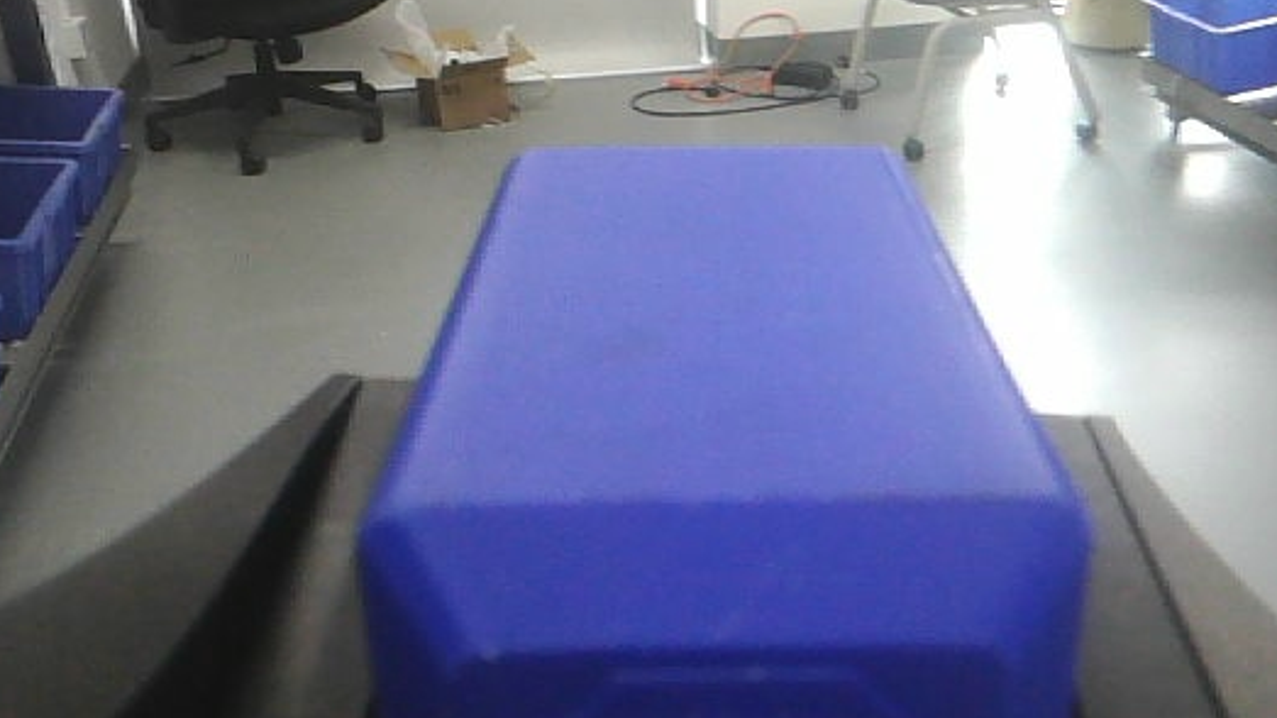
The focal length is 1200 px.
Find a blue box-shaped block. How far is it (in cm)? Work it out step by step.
Location: (719, 423)
Endpoints: (372, 503), (1080, 503)
Size in pixels = 1080 - 372 = 708 px
Physical size ~ 4.2 cm
Distance from the camera = focal length * physical size / size in pixels = 1200 * 4.2 / 708 = 7.1 cm
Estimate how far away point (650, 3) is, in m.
3.58
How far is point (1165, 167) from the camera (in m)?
2.88
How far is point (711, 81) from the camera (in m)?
3.51
